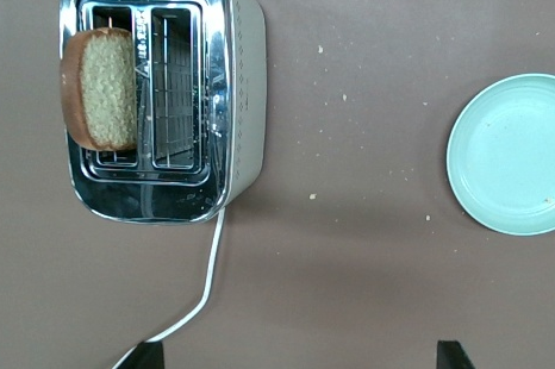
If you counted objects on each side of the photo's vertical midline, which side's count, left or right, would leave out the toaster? Right
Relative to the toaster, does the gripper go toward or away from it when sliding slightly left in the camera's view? Toward
